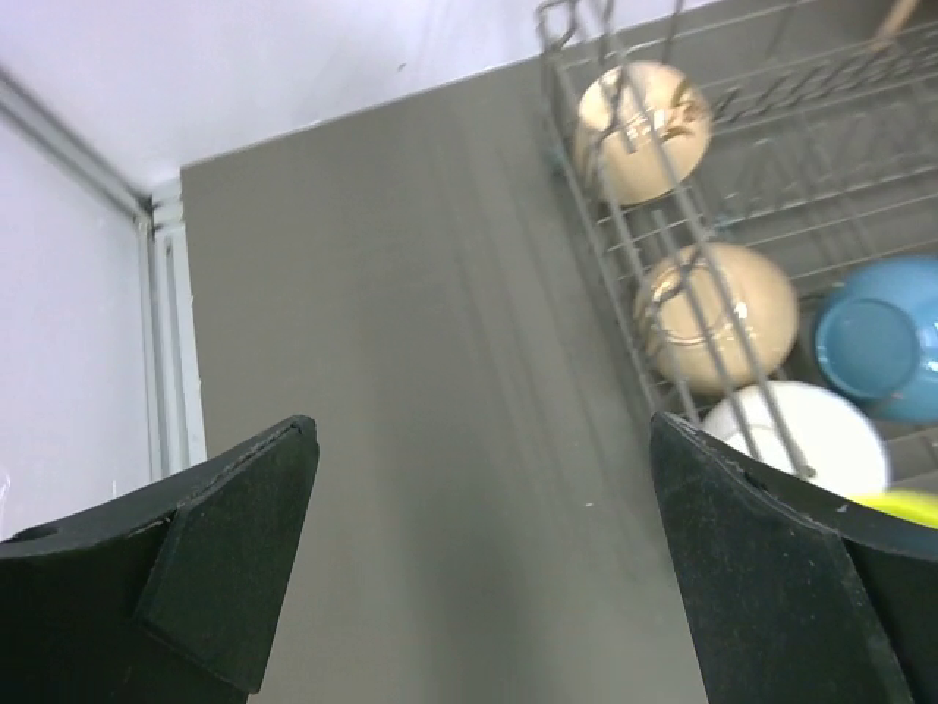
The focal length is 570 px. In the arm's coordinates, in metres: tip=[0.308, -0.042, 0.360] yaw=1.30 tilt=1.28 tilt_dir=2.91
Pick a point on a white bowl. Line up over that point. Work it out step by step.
White bowl: at (839, 440)
Where the gripper would land: (536, 542)
Error right in the image ≈ 0.188 m
Error up in the image ≈ 0.045 m
Image right, in the arm's axes = (cos(yaw), sin(yaw)) = (cos(1.30), sin(1.30)) = (0.267, 0.964)
Image up, in the arm's axes = (-sin(yaw), cos(yaw)) = (-0.964, 0.267)
Move = error right × image right + error up × image up = 0.188 × (0.267, 0.964) + 0.045 × (-0.964, 0.267) = (0.007, 0.193) m
Target = tip + move = (0.308, -0.042) + (0.007, 0.193) = (0.315, 0.151) m
Distance to move = √(0.007² + 0.193²) = 0.193 m
Lined up before moving (within 0.02 m)? 0.193 ≥ 0.02, so no
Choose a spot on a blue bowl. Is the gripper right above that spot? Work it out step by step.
Blue bowl: at (877, 323)
Where the gripper would land: (536, 542)
Error right in the image ≈ 0.230 m
Error up in the image ≈ 0.122 m
Image right, in the arm's axes = (cos(yaw), sin(yaw)) = (cos(1.30), sin(1.30)) = (0.267, 0.964)
Image up, in the arm's axes = (-sin(yaw), cos(yaw)) = (-0.964, 0.267)
Move = error right × image right + error up × image up = 0.230 × (0.267, 0.964) + 0.122 × (-0.964, 0.267) = (-0.056, 0.254) m
Target = tip + move = (0.308, -0.042) + (-0.056, 0.254) = (0.252, 0.212) m
Distance to move = √((-0.056)² + 0.254²) = 0.260 m
Lined up (within 0.02 m)? 0.260 ≥ 0.02, so no
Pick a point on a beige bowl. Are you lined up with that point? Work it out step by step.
Beige bowl: at (764, 297)
Where the gripper would land: (536, 542)
Error right in the image ≈ 0.165 m
Error up in the image ≈ 0.146 m
Image right, in the arm's axes = (cos(yaw), sin(yaw)) = (cos(1.30), sin(1.30)) = (0.267, 0.964)
Image up, in the arm's axes = (-sin(yaw), cos(yaw)) = (-0.964, 0.267)
Move = error right × image right + error up × image up = 0.165 × (0.267, 0.964) + 0.146 × (-0.964, 0.267) = (-0.097, 0.198) m
Target = tip + move = (0.308, -0.042) + (-0.097, 0.198) = (0.211, 0.156) m
Distance to move = √((-0.097)² + 0.198²) = 0.220 m
Lined up (within 0.02 m)? 0.220 ≥ 0.02, so no
